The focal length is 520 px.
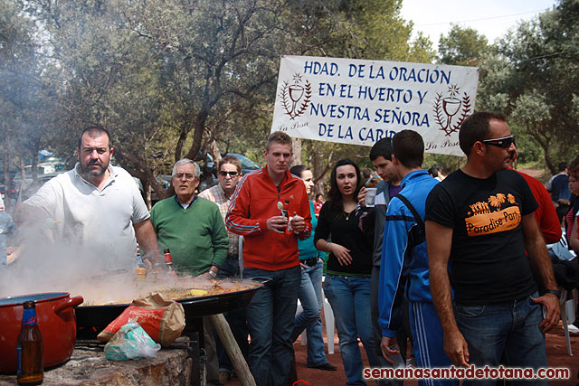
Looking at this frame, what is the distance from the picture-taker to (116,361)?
97.4 inches

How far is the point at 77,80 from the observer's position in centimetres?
1391

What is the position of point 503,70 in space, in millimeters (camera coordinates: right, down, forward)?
(9791, -5631, 23953)

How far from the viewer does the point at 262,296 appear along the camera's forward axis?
14.0 ft

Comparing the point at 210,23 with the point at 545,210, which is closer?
the point at 545,210

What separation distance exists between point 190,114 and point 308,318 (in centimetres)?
1151

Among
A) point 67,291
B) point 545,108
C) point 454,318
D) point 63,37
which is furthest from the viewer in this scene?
point 545,108

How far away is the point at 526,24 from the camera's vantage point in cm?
2358

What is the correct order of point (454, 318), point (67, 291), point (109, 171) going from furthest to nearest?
point (109, 171) > point (67, 291) > point (454, 318)

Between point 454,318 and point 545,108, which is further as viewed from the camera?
point 545,108

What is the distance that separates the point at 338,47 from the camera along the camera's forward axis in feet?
56.3

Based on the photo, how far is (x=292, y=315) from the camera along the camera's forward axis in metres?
4.45

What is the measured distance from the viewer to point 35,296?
8.33 ft

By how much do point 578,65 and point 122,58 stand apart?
1733cm

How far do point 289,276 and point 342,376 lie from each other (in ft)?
5.44

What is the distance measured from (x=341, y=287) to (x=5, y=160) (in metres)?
11.2

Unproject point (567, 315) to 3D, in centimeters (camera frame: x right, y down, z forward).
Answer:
(342, 150, 643)

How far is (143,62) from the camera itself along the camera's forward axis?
48.4 ft

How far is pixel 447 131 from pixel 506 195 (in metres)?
3.30

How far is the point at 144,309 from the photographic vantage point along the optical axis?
266cm

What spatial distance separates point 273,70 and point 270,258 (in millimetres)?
11170

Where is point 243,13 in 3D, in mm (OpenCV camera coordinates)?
(-1232, -4856, 14117)

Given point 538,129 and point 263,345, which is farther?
point 538,129
